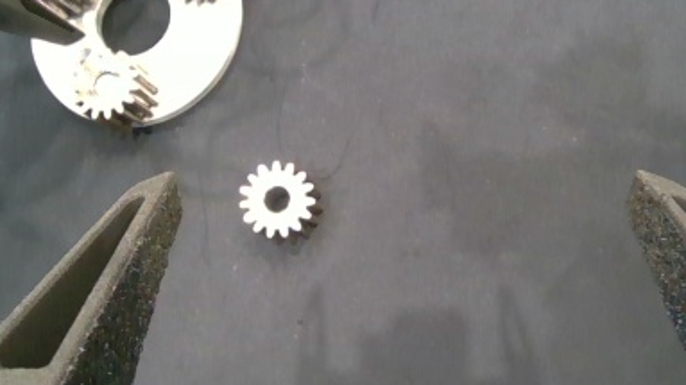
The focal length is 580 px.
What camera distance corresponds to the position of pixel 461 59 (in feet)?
1.119

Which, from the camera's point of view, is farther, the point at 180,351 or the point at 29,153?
the point at 29,153

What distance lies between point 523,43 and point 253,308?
21.8 centimetres

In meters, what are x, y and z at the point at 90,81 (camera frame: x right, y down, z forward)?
(-0.148, -0.065, 0.346)

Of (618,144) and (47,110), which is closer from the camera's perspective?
(618,144)

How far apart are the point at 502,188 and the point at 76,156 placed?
0.259 metres

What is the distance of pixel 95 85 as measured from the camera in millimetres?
346

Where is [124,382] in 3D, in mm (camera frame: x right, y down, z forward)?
(-36, 32, 95)

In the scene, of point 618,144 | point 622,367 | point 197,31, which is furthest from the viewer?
point 197,31

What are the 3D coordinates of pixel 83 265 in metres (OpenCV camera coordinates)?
(-0.043, 0.012, 0.096)

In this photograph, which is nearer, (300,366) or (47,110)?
(300,366)

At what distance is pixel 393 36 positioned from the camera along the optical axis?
350 millimetres

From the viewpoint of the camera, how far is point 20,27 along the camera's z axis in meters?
0.315

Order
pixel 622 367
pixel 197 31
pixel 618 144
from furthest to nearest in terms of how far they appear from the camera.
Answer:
1. pixel 197 31
2. pixel 618 144
3. pixel 622 367

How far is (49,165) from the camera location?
366mm

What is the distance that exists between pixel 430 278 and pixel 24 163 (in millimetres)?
263

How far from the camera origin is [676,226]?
0.343 ft

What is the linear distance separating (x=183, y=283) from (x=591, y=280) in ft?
0.751

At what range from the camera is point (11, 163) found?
37.0 cm

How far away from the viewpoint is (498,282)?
0.315 metres

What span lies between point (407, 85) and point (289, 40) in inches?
3.07

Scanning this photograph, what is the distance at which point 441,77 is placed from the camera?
341mm

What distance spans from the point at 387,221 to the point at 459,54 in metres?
0.106
